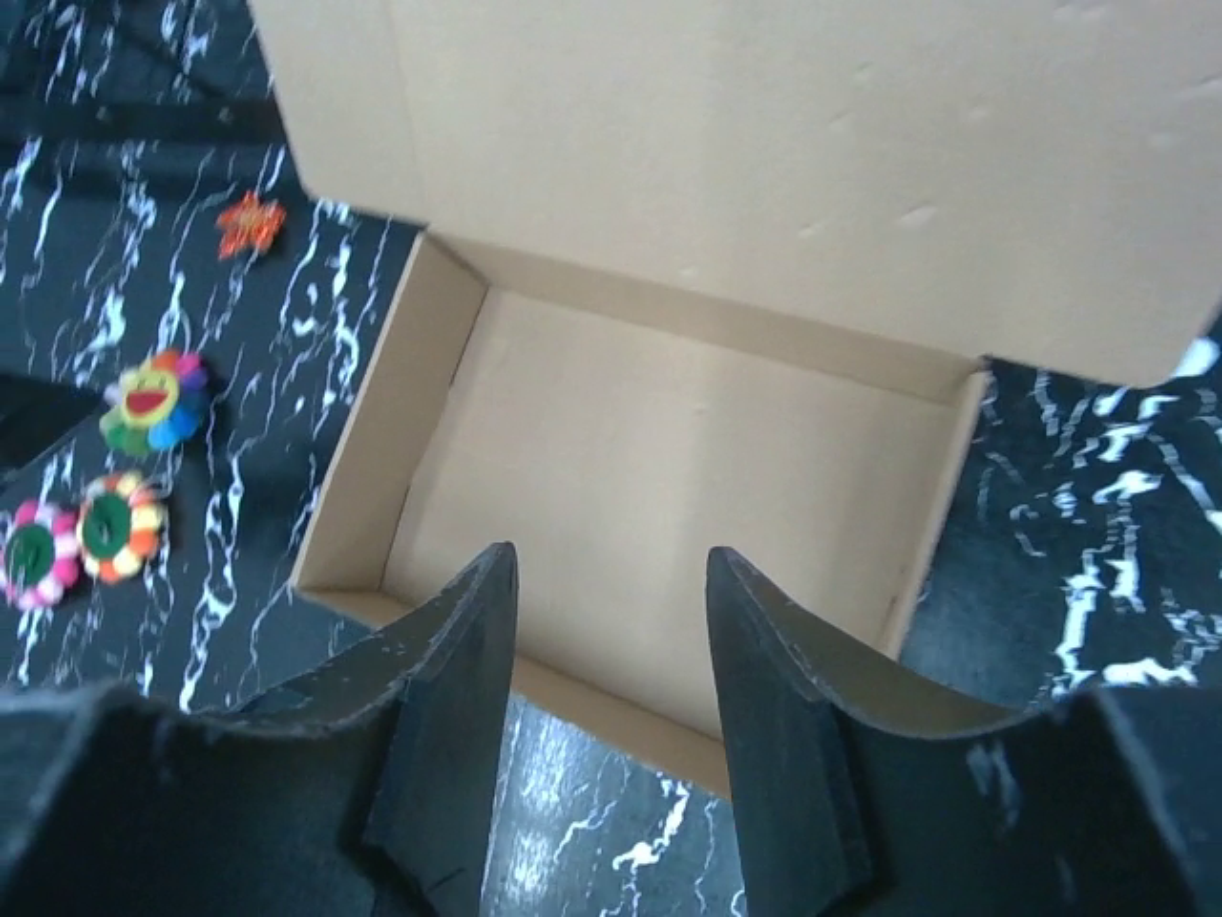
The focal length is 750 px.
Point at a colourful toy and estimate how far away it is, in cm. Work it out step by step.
Pixel: (41, 562)
Endpoints: (40, 503), (40, 608)
Span in the image = 608 - 503 = 105 px
True span: about 6.7 cm
Depth = focal length * true span / span in the image = 750 * 6.7 / 105 = 47.9 cm
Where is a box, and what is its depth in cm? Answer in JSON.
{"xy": [732, 243], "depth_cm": 29.1}
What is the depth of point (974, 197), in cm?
23.9
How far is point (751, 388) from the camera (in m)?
0.36
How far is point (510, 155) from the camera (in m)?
0.31
